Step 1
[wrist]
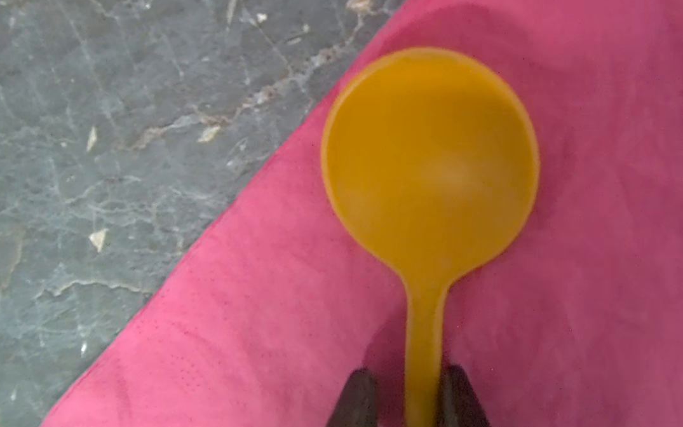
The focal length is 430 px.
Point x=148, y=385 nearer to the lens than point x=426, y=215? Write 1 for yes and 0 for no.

0

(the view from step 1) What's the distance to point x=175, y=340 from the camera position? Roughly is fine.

12cm or so.

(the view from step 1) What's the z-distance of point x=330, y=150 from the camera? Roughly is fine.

It's roughly 8cm from the lens.

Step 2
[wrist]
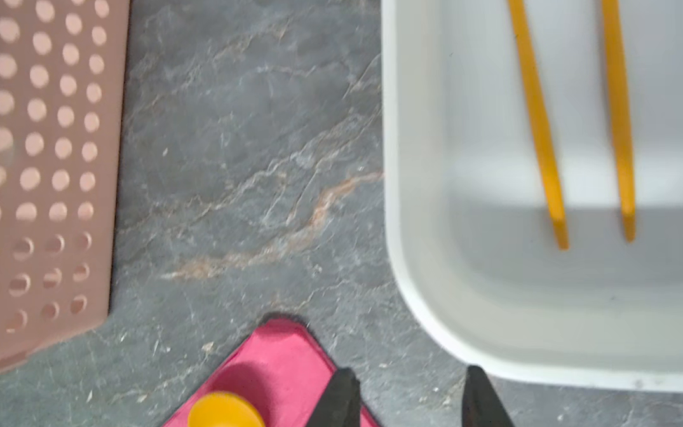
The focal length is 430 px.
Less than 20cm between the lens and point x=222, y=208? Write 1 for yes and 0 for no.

0

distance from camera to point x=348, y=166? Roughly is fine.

About 23cm from the camera.

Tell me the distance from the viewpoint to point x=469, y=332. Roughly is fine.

About 16cm from the camera.

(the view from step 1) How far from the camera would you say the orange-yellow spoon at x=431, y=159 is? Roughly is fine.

Maybe 8cm.

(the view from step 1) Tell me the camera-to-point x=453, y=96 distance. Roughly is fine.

7cm.

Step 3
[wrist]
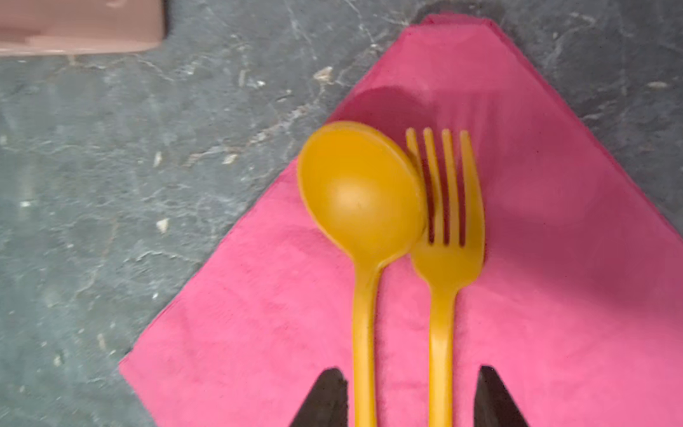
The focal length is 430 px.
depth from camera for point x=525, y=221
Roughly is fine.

I'd say 12cm.

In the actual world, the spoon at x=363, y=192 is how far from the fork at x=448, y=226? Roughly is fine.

Roughly 3cm in a straight line.

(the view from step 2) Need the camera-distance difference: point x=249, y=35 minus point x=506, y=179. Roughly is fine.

Roughly 5cm farther from the camera.

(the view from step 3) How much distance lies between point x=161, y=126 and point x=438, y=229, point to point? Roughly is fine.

Close to 11cm.

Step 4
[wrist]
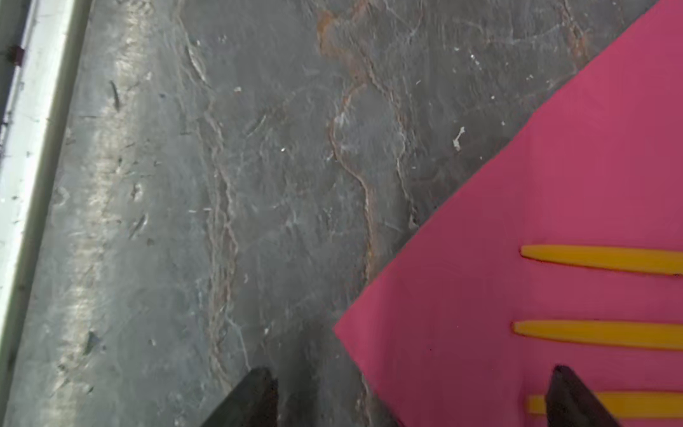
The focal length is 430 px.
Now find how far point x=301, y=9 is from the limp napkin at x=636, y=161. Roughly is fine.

The distance is about 14cm.

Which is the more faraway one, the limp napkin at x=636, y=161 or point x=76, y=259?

The limp napkin at x=636, y=161 is the more distant one.

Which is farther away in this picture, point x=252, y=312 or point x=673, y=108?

I'd go with point x=673, y=108.

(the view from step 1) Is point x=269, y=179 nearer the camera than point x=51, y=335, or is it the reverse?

Going with point x=269, y=179.

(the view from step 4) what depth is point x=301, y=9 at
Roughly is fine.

Its depth is about 14cm.

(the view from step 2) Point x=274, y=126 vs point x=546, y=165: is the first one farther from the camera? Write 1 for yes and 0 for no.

1

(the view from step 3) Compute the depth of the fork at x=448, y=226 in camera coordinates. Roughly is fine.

Estimated at 12cm.

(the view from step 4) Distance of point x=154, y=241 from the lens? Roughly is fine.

Point x=154, y=241 sits about 13cm away.

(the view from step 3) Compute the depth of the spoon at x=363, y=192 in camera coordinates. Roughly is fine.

Depth: 12cm.

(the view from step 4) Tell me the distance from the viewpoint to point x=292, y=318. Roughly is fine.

Point x=292, y=318 sits about 14cm away.

